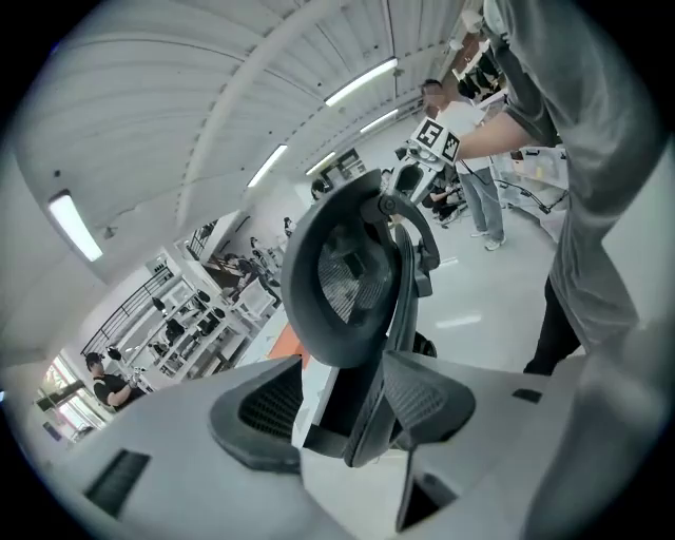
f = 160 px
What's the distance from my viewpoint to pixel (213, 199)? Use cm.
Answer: Looks like 289.7 cm.
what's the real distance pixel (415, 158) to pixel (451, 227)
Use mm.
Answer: About 2363 mm.
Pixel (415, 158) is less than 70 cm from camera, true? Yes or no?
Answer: Yes.
